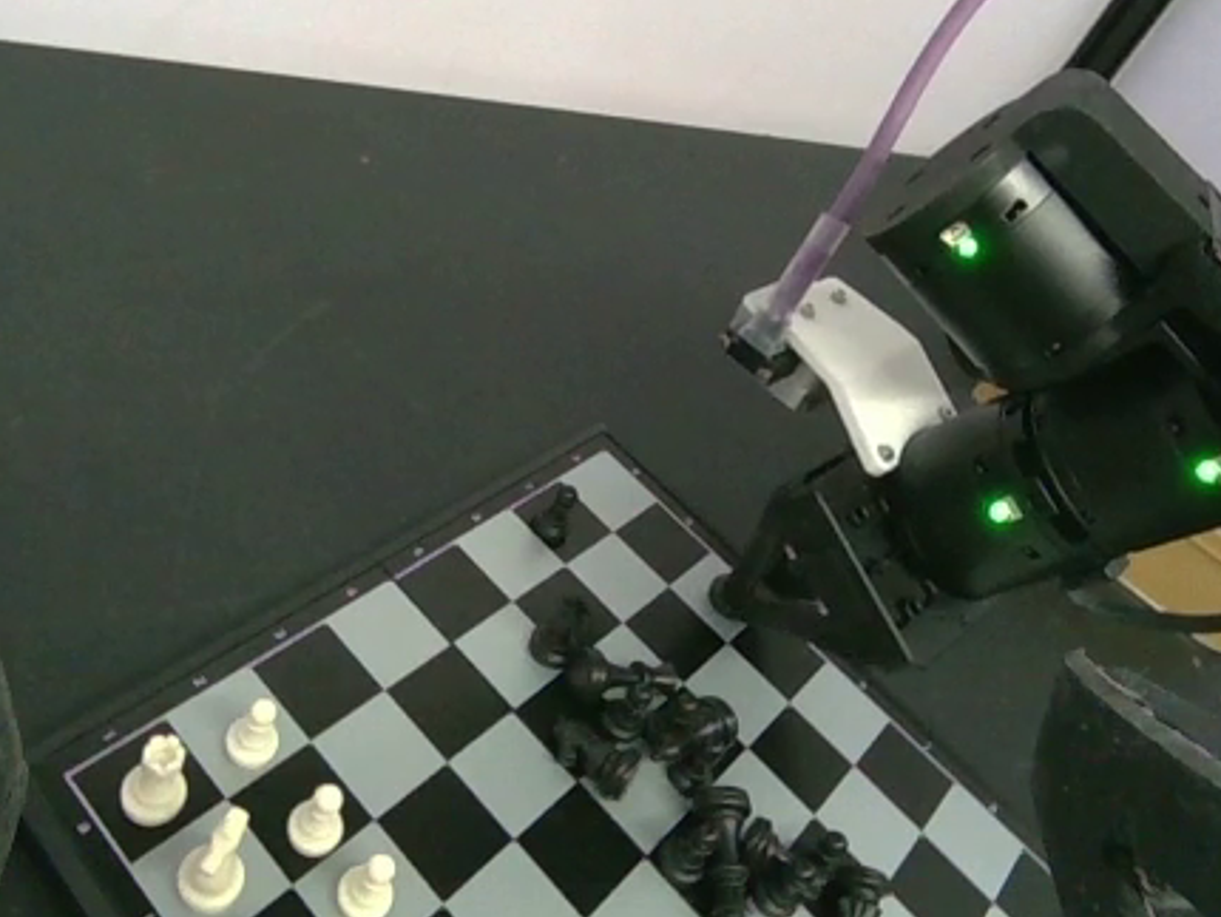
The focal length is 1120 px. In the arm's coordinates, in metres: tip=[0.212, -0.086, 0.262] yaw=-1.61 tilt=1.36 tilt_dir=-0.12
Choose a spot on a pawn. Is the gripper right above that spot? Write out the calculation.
Pawn: at (313, 827)
Going straight down, the gripper lands: below the picture
Offset right in the picture ~ 0.016 m
Offset up in the picture ~ 0.106 m
Picture right, in the arm's axes = (cos(yaw), sin(yaw)) = (cos(-1.61), sin(-1.61)) = (-0.039, -0.999)
Picture up, in the arm's axes = (-sin(yaw), cos(yaw)) = (0.999, -0.039)
Move = offset right * picture right + offset up * picture up = 0.016 * (-0.039, -0.999) + 0.106 * (0.999, -0.039) = (0.105, -0.020) m
Goal = tip + move = (0.212, -0.086) + (0.105, -0.020) = (0.317, -0.106) m
Distance to move = sqrt(0.105**2 + (-0.020)**2) = 0.107 m
Lined up (within 0.02 m)? 0.107 >= 0.02, so no
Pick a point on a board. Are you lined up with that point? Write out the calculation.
Board: at (415, 699)
Going straight down, the gripper lands: below the picture
Offset right in the picture ~ 0.044 m
Offset up in the picture ~ 0.160 m
Picture right, in the arm's axes = (cos(yaw), sin(yaw)) = (cos(-1.61), sin(-1.61)) = (-0.039, -0.999)
Picture up, in the arm's axes = (-sin(yaw), cos(yaw)) = (0.999, -0.039)
Move = offset right * picture right + offset up * picture up = 0.044 * (-0.039, -0.999) + 0.160 * (0.999, -0.039) = (0.158, -0.050) m
Goal = tip + move = (0.212, -0.086) + (0.158, -0.050) = (0.370, -0.136) m
Distance to move = sqrt(0.158**2 + (-0.050)**2) = 0.166 m
Lined up (within 0.02 m)? 0.166 >= 0.02, so no
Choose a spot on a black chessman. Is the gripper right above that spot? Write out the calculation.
Black chessman: at (555, 518)
Going straight down, the gripper lands: below the picture
Offset right in the picture ~ 0.091 m
Offset up in the picture ~ 0.250 m
Picture right, in the arm's axes = (cos(yaw), sin(yaw)) = (cos(-1.61), sin(-1.61)) = (-0.039, -0.999)
Picture up, in the arm's axes = (-sin(yaw), cos(yaw)) = (0.999, -0.039)
Move = offset right * picture right + offset up * picture up = 0.091 * (-0.039, -0.999) + 0.250 * (0.999, -0.039) = (0.246, -0.101) m
Goal = tip + move = (0.212, -0.086) + (0.246, -0.101) = (0.458, -0.187) m
Distance to move = sqrt(0.246**2 + (-0.101)**2) = 0.266 m
Lined up (within 0.02 m)? 0.266 >= 0.02, so no
